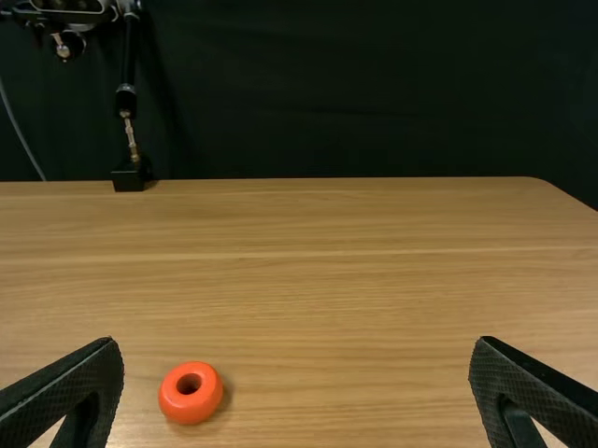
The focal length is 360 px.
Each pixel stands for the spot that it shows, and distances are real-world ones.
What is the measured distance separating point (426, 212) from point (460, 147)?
24.1 cm

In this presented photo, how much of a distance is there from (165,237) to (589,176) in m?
0.78

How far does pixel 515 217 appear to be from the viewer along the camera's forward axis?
0.51 meters

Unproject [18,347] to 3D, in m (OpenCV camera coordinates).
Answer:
(-0.232, 0.103, 0.303)

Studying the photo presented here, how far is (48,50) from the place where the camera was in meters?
0.62

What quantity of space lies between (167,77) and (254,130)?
178mm

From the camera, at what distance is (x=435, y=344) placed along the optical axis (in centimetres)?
30.6

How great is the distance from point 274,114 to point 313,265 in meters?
0.36

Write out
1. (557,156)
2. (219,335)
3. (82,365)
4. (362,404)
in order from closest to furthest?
(82,365)
(362,404)
(219,335)
(557,156)

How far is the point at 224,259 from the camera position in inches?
16.29

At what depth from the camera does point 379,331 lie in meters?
0.32

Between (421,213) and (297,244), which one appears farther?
(421,213)

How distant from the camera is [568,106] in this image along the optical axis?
0.64 meters

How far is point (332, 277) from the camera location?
0.39 m

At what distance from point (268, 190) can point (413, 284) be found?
0.940 ft

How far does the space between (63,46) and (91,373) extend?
0.54 m

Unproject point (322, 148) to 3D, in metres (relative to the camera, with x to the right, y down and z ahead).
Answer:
(0.056, -0.146, 0.690)

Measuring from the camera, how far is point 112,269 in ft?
1.31

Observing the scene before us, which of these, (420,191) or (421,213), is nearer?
(421,213)

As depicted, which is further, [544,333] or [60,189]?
[60,189]

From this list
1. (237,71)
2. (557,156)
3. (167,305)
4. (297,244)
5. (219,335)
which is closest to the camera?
(219,335)

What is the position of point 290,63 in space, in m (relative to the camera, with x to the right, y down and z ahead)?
(-0.005, -0.281, 0.626)

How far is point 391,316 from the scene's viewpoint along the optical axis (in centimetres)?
33.5
